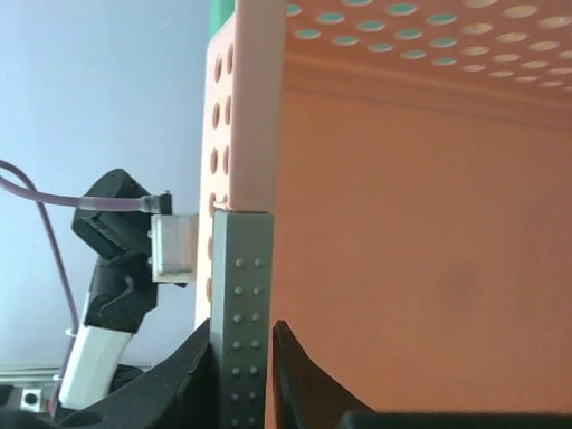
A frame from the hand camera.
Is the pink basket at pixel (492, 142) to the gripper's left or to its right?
right
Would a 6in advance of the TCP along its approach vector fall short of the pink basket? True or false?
false
